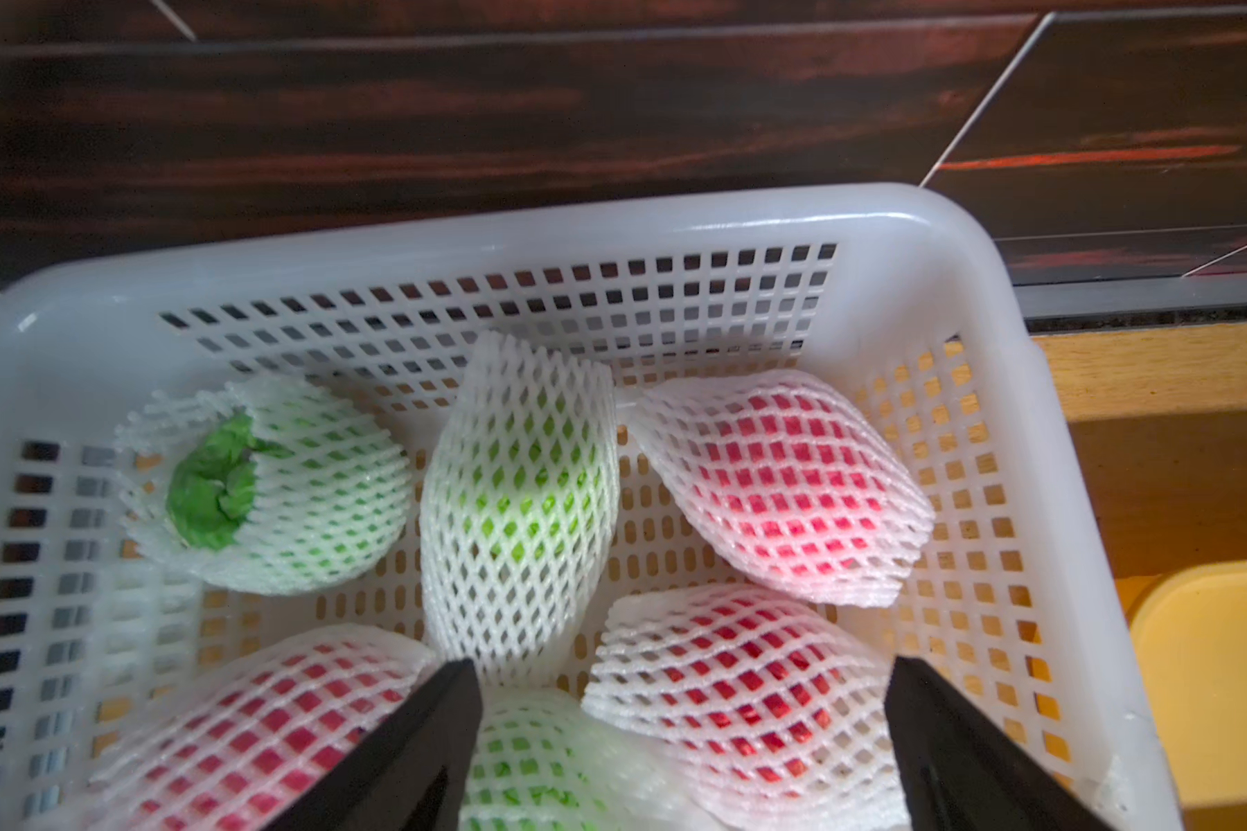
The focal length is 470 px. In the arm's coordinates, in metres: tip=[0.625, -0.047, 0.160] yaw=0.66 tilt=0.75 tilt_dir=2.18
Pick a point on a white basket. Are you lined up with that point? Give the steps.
White basket: pixel (711, 217)
Going straight down, the gripper lands at: (665, 630)
Offset right in the image ≈ 0.016 m
Offset up in the image ≈ 0.130 m
Image right, in the arm's axes = (cos(yaw), sin(yaw)) = (cos(0.66), sin(0.66)) = (0.790, 0.613)
Image up, in the arm's axes = (-sin(yaw), cos(yaw)) = (-0.613, 0.790)
Move = offset right × image right + offset up × image up = 0.016 × (0.790, 0.613) + 0.130 × (-0.613, 0.790) = (-0.067, 0.113) m
New position = tip + move = (0.625, -0.047) + (-0.067, 0.113) = (0.558, 0.066) m
Length of the move = √((-0.067)² + 0.113²) = 0.131 m
Lined up (within 0.02 m)? 0.131 ≥ 0.02, so no
